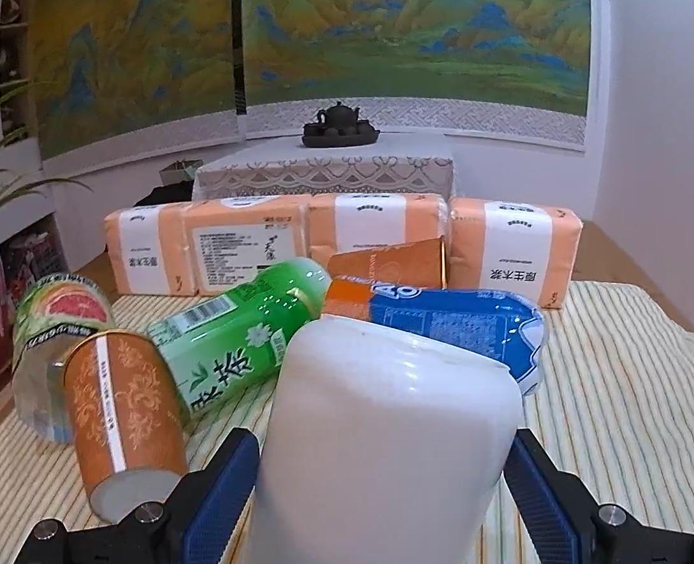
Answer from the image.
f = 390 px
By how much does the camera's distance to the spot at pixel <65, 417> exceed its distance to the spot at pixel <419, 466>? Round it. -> roughly 11 centimetres
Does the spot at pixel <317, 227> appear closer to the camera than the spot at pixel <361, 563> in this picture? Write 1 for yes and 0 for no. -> 0
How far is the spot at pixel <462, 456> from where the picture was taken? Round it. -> roughly 8 centimetres
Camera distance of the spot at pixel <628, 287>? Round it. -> roughly 34 centimetres
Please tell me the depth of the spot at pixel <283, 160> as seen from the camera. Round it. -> roughly 101 centimetres
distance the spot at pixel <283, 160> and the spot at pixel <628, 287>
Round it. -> roughly 88 centimetres
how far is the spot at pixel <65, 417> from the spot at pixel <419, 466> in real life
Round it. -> roughly 22 centimetres
